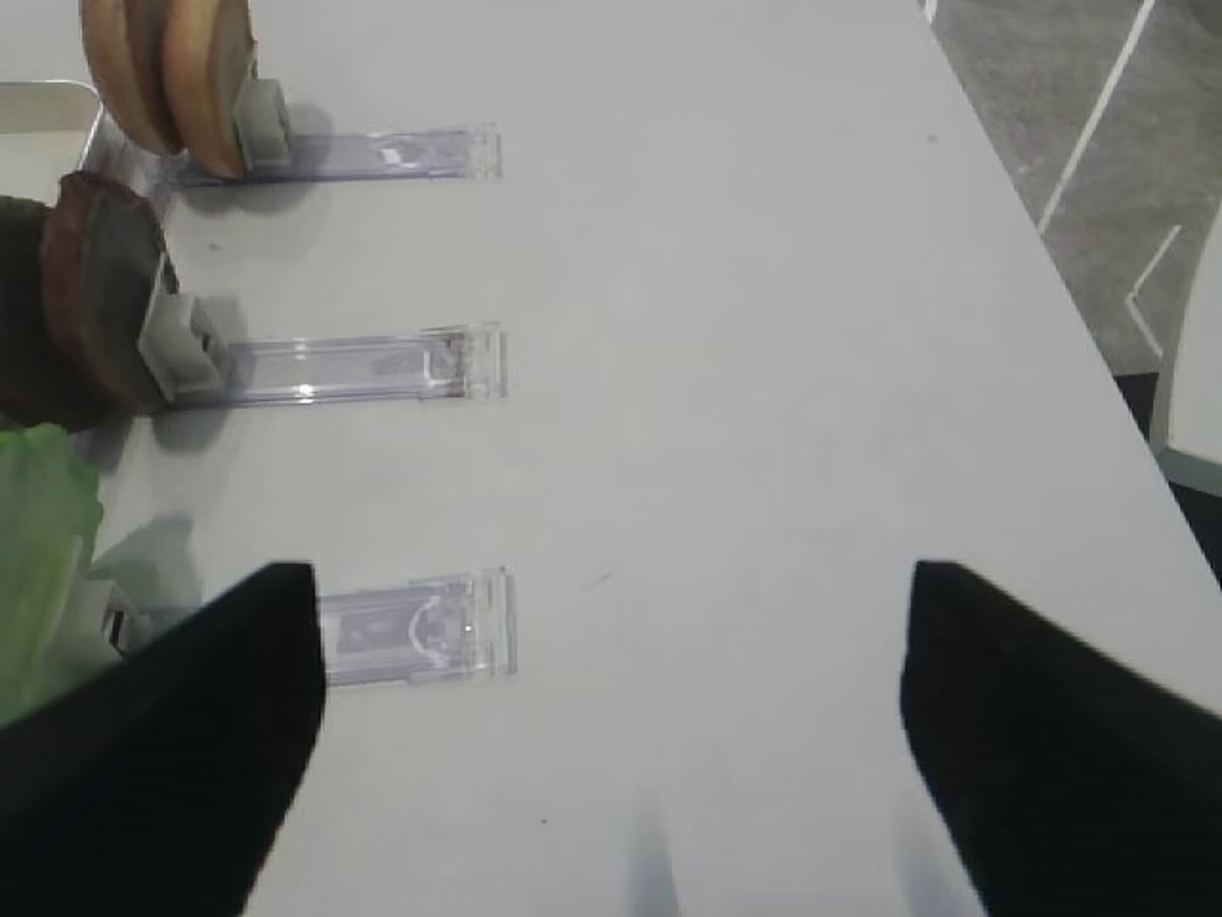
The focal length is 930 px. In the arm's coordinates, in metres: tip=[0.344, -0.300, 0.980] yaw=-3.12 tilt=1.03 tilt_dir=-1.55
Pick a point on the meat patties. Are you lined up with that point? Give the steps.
Meat patties: at (88, 289)
Spot straight below the gripper: (606, 904)
Error right in the image ≈ -0.160 m
Error up in the image ≈ 0.154 m
Image right, in the arm's axes = (cos(yaw), sin(yaw)) = (cos(-3.12), sin(-3.12)) = (-1.000, -0.022)
Image up, in the arm's axes = (-sin(yaw), cos(yaw)) = (0.022, -1.000)
Move = error right × image right + error up × image up = -0.160 × (-1.000, -0.022) + 0.154 × (0.022, -1.000) = (0.163, -0.150) m
Goal = tip + move = (0.344, -0.300) + (0.163, -0.150) = (0.507, -0.450) m
Distance to move = √(0.163² + (-0.150)²) = 0.222 m
Lined up (within 0.02 m)? 0.222 ≥ 0.02, so no
